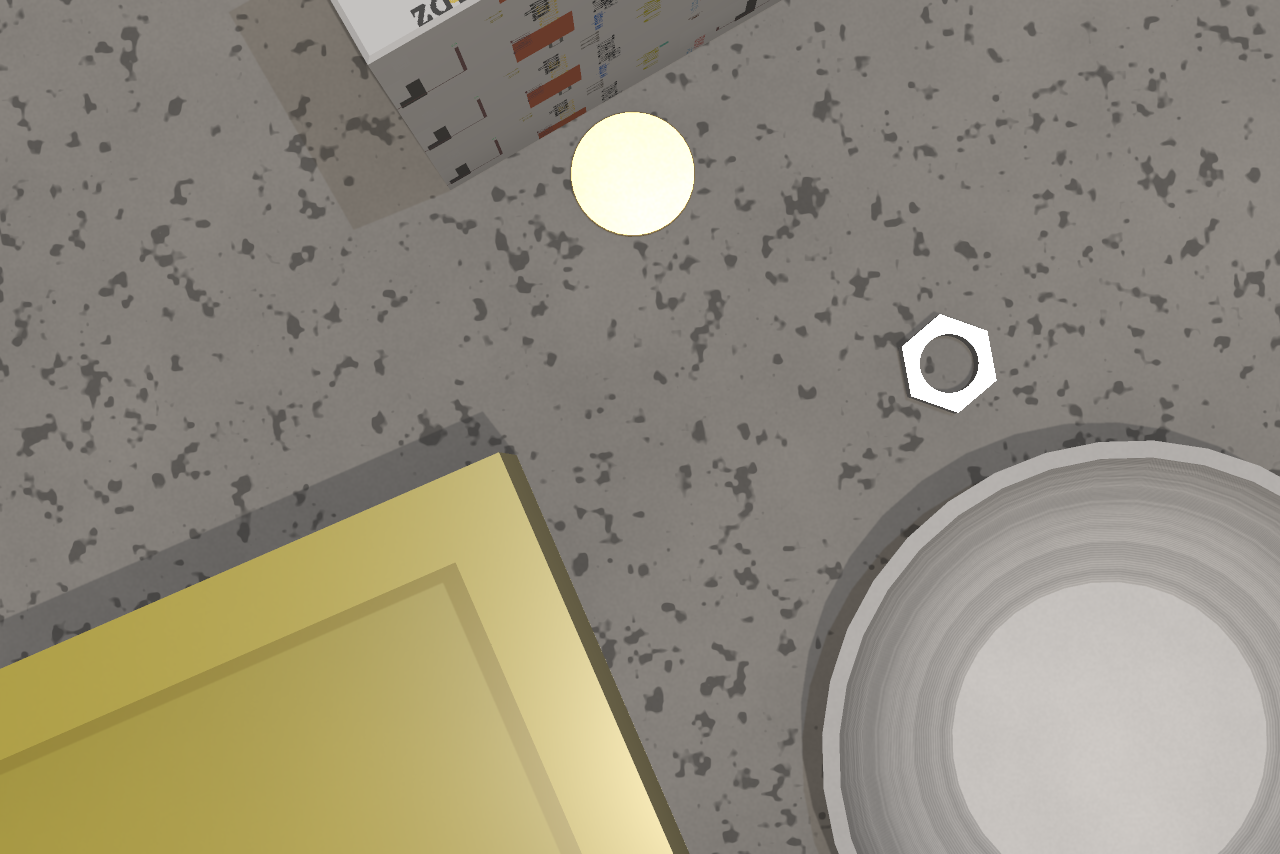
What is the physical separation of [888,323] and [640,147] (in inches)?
2.24

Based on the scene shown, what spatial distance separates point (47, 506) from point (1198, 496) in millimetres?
213

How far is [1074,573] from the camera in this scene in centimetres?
58.7

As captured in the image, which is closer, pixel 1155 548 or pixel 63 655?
pixel 63 655

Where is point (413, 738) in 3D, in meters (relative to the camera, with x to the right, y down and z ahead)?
(-0.042, 0.058, 0.589)

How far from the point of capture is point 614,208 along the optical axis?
59.1 centimetres

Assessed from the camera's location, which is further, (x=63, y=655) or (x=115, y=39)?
(x=115, y=39)

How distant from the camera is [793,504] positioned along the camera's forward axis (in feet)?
1.943

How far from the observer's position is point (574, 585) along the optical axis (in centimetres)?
59.2

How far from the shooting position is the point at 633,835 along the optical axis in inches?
20.34

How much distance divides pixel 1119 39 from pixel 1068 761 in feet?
0.444

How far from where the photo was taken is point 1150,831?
1.927 ft

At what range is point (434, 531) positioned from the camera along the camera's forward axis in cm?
51.7

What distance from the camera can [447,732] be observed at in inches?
23.18

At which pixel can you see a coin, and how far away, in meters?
[632, 174], 0.591 meters

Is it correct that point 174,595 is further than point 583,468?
No

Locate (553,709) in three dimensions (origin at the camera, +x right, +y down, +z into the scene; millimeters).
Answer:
(-14, 46, 517)

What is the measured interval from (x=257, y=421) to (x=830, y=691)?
0.121 metres
